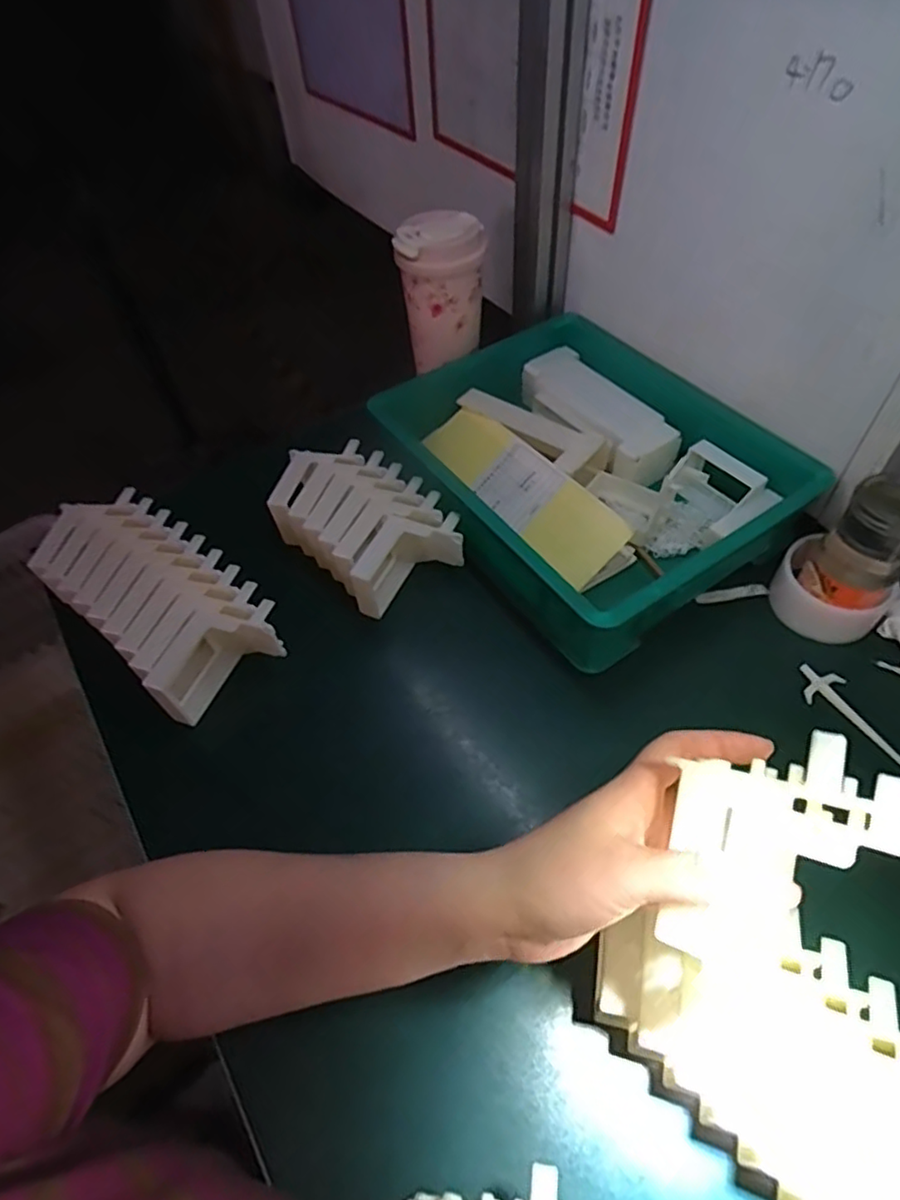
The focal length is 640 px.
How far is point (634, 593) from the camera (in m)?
0.57
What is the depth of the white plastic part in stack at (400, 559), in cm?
56.6
